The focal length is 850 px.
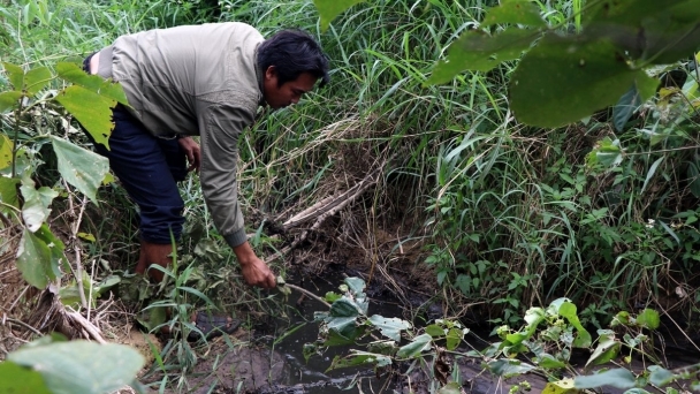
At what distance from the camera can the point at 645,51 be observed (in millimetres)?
672

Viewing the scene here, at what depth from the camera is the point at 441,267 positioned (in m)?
4.12

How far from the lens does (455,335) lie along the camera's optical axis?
87.0 inches

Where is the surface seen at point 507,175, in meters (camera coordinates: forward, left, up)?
(4.13, -0.77, 0.10)

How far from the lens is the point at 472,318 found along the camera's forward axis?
4.12 meters

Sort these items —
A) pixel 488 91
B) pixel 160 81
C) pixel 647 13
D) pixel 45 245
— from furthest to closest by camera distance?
pixel 488 91
pixel 160 81
pixel 45 245
pixel 647 13

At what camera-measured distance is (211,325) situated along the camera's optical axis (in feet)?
12.5

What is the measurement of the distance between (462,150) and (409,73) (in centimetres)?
52

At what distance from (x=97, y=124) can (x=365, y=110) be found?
3022 millimetres

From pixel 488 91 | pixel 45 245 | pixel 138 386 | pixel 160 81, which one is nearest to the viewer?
pixel 138 386

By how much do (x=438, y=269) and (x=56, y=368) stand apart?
3833 mm

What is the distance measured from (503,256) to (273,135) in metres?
1.61

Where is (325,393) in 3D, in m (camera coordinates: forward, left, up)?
(3.43, 0.10, -0.79)

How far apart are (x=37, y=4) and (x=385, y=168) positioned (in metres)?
2.13

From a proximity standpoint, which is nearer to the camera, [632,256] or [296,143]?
[632,256]

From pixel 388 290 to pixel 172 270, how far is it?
1283mm

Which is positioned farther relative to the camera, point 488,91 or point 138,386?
point 488,91

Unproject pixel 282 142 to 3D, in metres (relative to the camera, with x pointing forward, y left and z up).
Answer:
(4.96, 0.39, 0.32)

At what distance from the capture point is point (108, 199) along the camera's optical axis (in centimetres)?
393

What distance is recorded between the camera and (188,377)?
10.9ft

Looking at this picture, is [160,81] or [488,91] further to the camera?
[488,91]

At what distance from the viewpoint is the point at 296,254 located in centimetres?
455

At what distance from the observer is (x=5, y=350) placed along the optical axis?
2.23 metres
